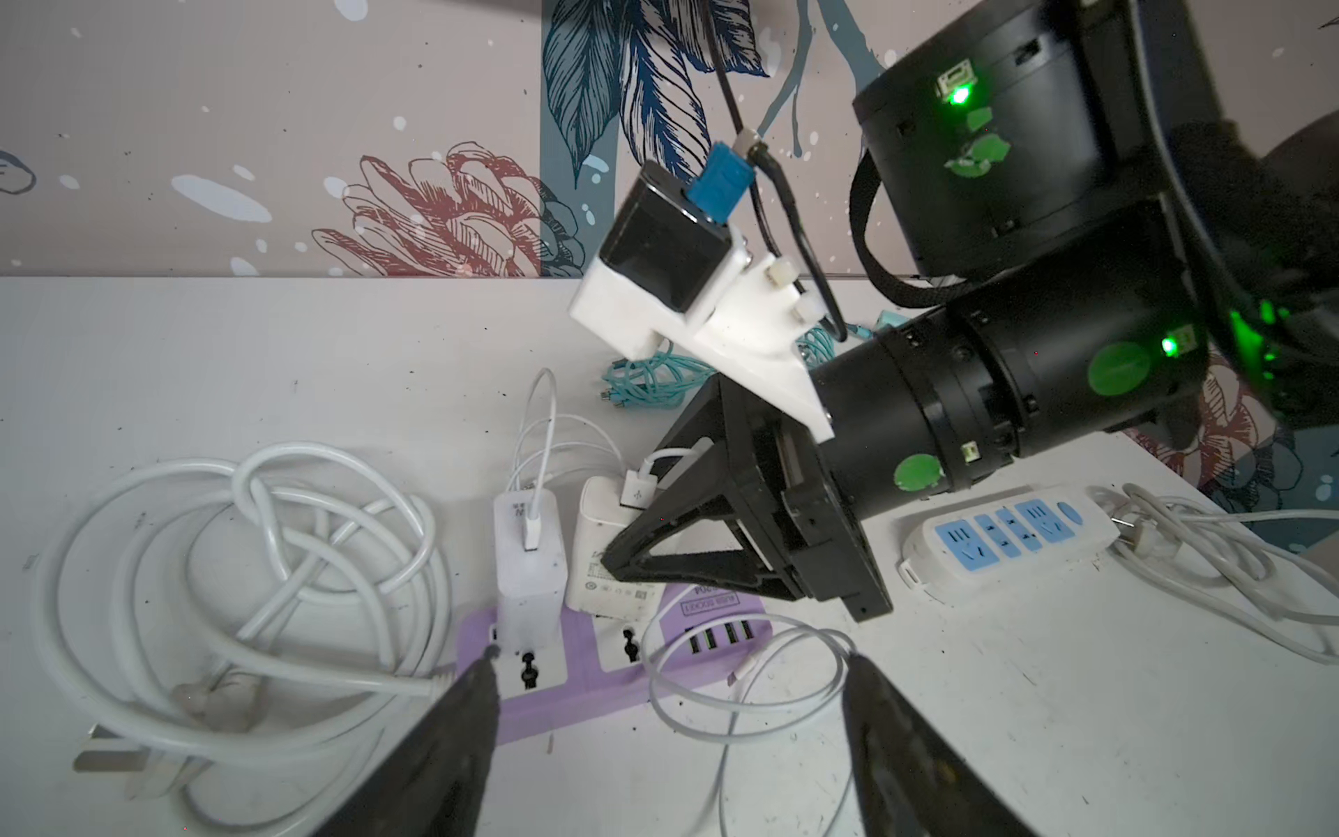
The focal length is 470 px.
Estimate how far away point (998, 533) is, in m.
0.346
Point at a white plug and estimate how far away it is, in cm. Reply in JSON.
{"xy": [532, 570], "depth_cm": 19.8}
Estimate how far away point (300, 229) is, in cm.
45.5
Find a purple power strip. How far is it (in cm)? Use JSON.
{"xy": [597, 692], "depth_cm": 21.9}
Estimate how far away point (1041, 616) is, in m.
0.337
